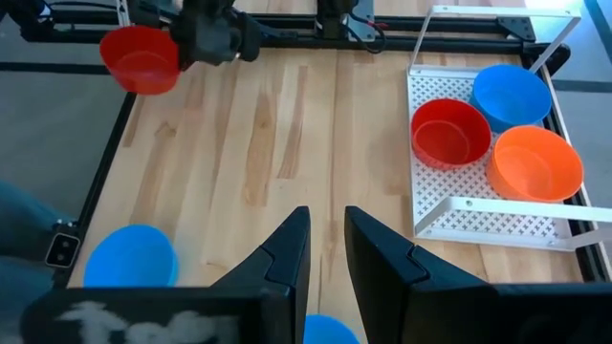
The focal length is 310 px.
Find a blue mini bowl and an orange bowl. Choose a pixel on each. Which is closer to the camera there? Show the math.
Blue mini bowl: pixel (326, 325), depth ≈ 38.6 cm
Orange bowl: pixel (534, 167), depth ≈ 48.0 cm
Comparison: 38.6 < 48.0
Closer to the camera: blue mini bowl
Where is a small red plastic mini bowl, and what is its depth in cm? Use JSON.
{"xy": [451, 130], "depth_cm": 52.0}
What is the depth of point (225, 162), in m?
0.517
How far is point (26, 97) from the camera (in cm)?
163.5
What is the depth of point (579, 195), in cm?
45.6
